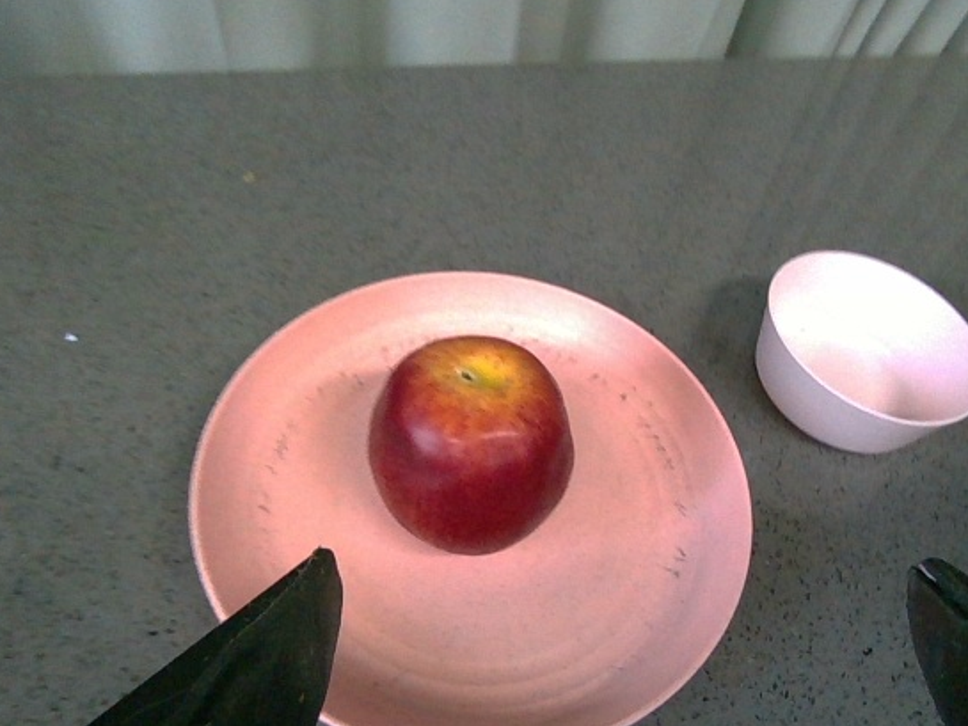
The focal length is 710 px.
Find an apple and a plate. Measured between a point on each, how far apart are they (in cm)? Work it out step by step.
Apple: pixel (471, 451), depth ≈ 23.8 cm
Plate: pixel (523, 652), depth ≈ 26.9 cm
Offset in the image plane ≈ 7.9 cm
Depth offset = 26.9 - 23.8 = 3.1 cm
Straight-line distance = sqrt(offset in the image plane^2 + depth offset^2) = sqrt(7.9^2 + 3.1^2) = 8.5 cm
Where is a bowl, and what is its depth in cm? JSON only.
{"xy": [869, 359], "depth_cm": 40.4}
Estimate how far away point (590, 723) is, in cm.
23.9
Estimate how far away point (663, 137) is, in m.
0.53
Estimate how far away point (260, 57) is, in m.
0.48
